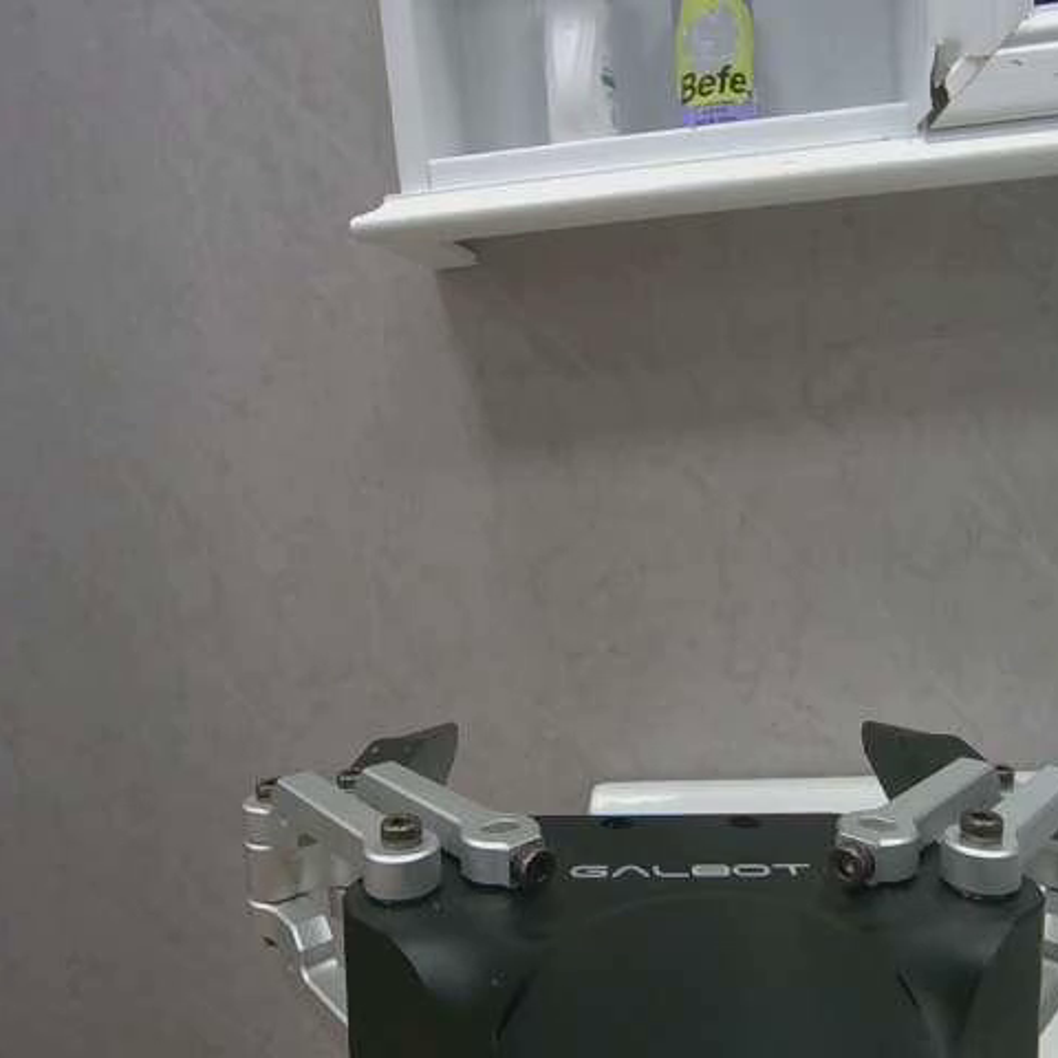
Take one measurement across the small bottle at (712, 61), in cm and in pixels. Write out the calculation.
Real span ~ 4.2 cm
Opposite edges: (674, 63), (751, 59)
Span in pixels = sqrt((751 - 674)**2 + (63 - 59)**2) = 77 px
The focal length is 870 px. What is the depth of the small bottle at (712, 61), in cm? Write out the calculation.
Depth = focal length * real span / span in pixels = 870 * 4.2 / 77 = 47.5 cm
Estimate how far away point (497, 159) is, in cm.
46.9
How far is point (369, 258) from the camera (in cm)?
58.0
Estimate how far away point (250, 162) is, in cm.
57.9
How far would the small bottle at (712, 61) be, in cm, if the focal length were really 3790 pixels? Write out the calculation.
Depth = focal length * real span / span in pixels = 3790 * 4.2 / 77 = 206.7 cm
